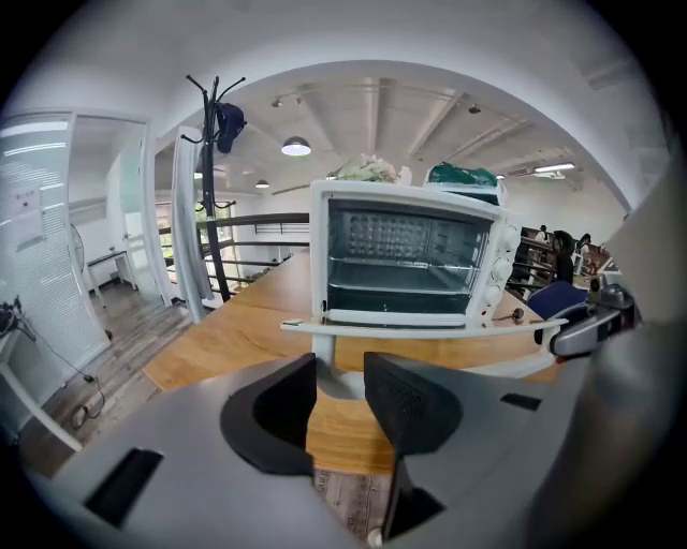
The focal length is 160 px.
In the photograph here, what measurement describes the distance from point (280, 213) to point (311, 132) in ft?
13.932

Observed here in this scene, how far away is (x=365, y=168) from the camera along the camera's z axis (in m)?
0.315

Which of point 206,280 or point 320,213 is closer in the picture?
point 320,213

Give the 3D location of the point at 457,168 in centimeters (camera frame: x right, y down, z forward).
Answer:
(26.3, -24.0, 27.7)

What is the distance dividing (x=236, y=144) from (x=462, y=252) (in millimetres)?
5739

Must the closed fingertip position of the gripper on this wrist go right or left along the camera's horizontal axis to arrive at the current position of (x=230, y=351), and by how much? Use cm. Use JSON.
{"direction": "left", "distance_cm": 20.3}

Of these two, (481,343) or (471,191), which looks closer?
(471,191)

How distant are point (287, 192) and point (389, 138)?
4079 mm

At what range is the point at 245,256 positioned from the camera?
216.52 inches

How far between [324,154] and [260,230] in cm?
420.6

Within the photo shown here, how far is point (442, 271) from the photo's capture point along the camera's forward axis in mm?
398

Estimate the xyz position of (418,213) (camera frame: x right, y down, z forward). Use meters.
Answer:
(0.150, -0.119, 0.284)

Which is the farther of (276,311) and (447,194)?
(276,311)

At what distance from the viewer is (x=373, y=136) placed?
12.603ft

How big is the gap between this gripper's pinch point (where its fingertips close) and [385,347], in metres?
0.192

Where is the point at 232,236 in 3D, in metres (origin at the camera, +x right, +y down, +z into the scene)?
(-4.370, -1.567, 5.731)

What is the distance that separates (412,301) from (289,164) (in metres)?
6.513

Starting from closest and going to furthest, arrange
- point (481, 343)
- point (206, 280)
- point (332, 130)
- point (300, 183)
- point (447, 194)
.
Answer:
point (447, 194) → point (481, 343) → point (206, 280) → point (332, 130) → point (300, 183)

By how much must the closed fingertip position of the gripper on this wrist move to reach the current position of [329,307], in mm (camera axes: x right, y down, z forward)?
(-31, 11, 210)

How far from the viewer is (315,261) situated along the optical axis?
272 mm

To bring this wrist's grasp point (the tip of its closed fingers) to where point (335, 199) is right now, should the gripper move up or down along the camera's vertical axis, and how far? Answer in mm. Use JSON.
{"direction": "up", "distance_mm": 174}

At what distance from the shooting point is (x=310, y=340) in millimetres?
285

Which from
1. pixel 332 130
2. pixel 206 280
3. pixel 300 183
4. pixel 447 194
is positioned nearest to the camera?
pixel 447 194

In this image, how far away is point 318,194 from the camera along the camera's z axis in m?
0.230

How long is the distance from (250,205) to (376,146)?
5357mm

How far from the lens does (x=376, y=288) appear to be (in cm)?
31.7

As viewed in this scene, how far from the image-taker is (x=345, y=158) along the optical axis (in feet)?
15.676
